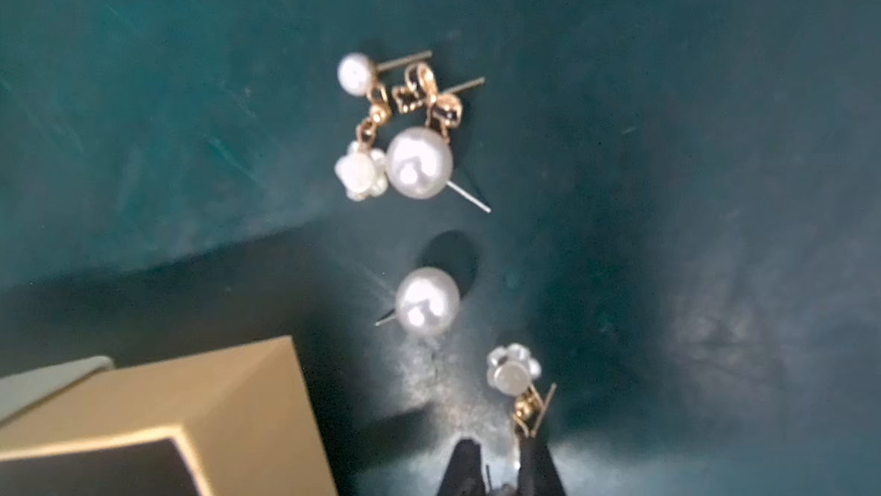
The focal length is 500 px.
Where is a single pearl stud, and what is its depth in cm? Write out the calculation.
Pixel: (427, 299)
Edges: (396, 293), (457, 310)
Apparent span = √((457 − 396)² + (310 − 293)²) = 63 px
True span ≈ 1.6 cm
Distance from the camera = focal length × true span / apparent span = 500 × 1.6 / 63 = 12.7 cm
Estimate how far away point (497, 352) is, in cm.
13.6
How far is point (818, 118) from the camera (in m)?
0.124
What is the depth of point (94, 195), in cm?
14.9
